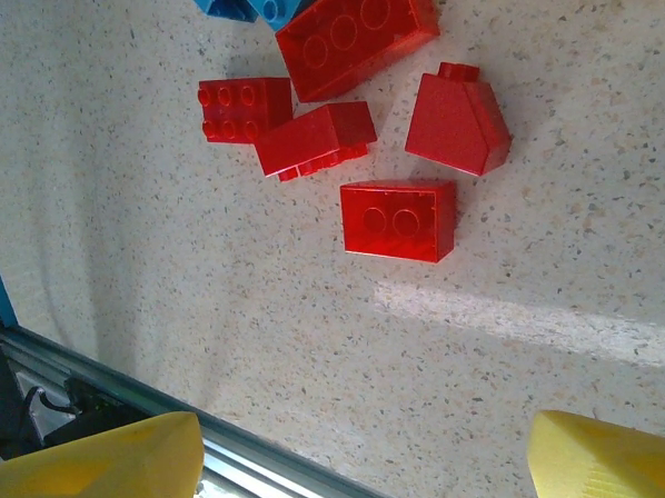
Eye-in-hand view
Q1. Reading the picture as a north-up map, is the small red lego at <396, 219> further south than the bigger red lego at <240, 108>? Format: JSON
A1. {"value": "yes"}

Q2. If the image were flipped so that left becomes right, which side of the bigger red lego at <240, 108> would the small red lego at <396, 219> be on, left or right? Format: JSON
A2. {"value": "left"}

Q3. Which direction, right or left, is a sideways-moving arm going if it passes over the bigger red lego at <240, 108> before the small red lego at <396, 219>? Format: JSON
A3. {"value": "right"}

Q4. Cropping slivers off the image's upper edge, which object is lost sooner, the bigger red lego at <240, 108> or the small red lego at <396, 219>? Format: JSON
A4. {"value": "the bigger red lego"}

